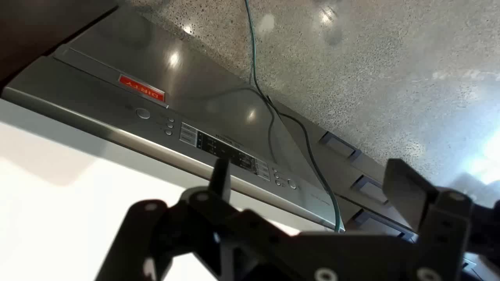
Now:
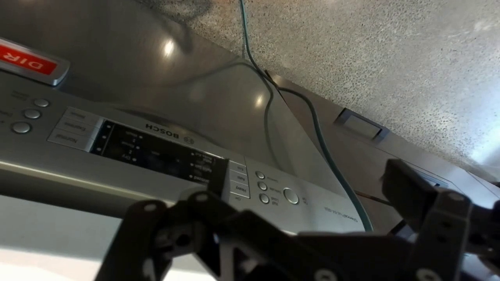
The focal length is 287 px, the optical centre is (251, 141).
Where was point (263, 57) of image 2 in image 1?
[265, 85]
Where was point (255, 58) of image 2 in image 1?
[259, 85]
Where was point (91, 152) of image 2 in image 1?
[197, 147]
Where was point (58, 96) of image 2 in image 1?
[175, 116]
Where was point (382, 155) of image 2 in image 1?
[355, 171]
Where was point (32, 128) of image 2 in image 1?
[172, 132]
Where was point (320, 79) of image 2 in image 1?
[310, 106]
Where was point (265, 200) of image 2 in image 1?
[278, 183]
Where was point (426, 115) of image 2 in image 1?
[393, 142]
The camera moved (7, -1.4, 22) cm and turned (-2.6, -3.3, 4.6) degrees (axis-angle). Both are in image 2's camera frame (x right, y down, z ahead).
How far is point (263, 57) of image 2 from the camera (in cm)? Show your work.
Same point in image 1: (265, 85)
Lens distortion: small
With the camera's turn undone = (265, 85) rotated by (2.6, 3.3, -4.6) degrees = (277, 69)
Parallax in x = 277 - 263 = 14 px
Pixels from centre = 277 - 251 = 26 px
Depth = (focal length × move right - pixels from centre × move ahead) / parallax = (287 × 7 - 26 × 22) / 14 = (2009 - 572) / 14 = 1437 / 14 = 102.6 cm
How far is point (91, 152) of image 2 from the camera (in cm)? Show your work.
Same point in image 1: (197, 147)
Lens distortion: small
With the camera's turn undone = (197, 147) rotated by (2.6, 3.3, -4.6) degrees = (214, 138)
Parallax in x = 214 - 91 = 123 px
Pixels from centre = 214 - 251 = -37 px
Depth = (focal length × move right - pixels from centre × move ahead) / parallax = (287 × 7 - (-37) × 22) / 123 = (2009 - (-814)) / 123 = 2823 / 123 = 23.0 cm
